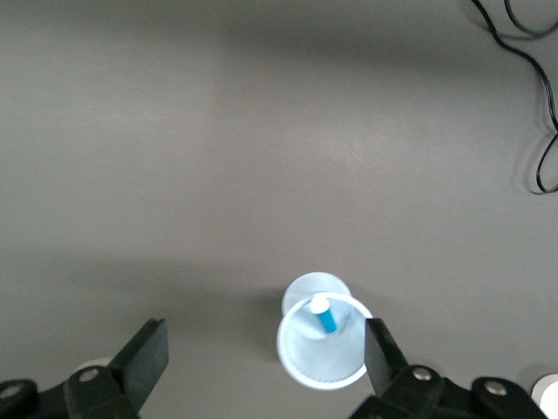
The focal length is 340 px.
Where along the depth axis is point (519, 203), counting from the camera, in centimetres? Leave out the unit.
39.7
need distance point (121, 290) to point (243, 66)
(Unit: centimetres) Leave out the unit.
29.9
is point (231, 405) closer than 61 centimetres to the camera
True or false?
true
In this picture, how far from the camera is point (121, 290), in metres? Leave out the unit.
0.400
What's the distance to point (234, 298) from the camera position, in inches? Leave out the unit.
15.8
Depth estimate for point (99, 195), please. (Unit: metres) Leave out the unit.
0.393
